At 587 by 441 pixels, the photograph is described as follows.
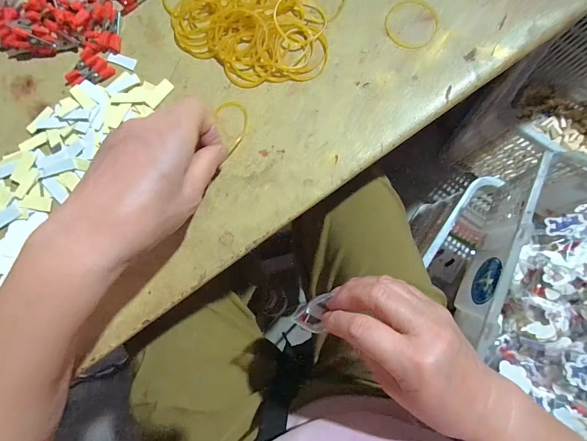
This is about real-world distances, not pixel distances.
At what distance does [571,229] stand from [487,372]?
19.98 inches

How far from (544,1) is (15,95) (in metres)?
0.488

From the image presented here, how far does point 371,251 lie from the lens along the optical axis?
14.09 inches

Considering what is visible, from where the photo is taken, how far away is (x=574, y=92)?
87.8cm

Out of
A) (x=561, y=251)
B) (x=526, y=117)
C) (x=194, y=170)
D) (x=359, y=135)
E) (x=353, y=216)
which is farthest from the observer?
(x=526, y=117)

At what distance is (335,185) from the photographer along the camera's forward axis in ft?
0.892

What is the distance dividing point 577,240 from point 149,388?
28.72 inches

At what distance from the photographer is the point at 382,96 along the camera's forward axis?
0.279 metres

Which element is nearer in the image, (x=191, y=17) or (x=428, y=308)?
(x=428, y=308)

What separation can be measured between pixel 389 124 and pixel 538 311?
532 millimetres

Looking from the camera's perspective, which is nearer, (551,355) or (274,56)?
(274,56)

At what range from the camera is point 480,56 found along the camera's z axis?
275 mm

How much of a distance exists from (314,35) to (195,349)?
36.1 cm

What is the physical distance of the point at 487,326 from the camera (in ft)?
1.604

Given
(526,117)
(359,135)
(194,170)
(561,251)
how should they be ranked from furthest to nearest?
(526,117), (561,251), (359,135), (194,170)

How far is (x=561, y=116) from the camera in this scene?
0.923m

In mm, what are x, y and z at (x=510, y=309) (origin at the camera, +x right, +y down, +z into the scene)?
(410, 167, 608)

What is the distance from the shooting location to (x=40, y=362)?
0.174 metres

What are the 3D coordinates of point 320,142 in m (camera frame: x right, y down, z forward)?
(0.023, -0.069, 0.276)

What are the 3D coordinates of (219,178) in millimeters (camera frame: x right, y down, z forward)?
(-65, -37, 275)

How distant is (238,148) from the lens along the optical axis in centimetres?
27.8

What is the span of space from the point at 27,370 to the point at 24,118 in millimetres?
235

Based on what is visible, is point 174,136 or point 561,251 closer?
point 174,136
